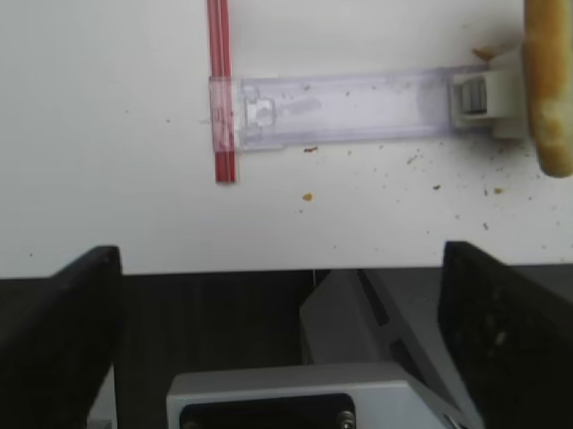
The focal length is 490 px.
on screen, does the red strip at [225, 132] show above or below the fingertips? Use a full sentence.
The red strip at [225, 132] appears above the fingertips in the picture.
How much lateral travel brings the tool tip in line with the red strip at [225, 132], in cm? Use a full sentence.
Measured sideways from the fingers, the position of the red strip at [225, 132] is 3 centimetres to the left.
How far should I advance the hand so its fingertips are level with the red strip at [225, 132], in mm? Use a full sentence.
Along the tool axis, the red strip at [225, 132] sits beyond the tool tip by 141 millimetres.
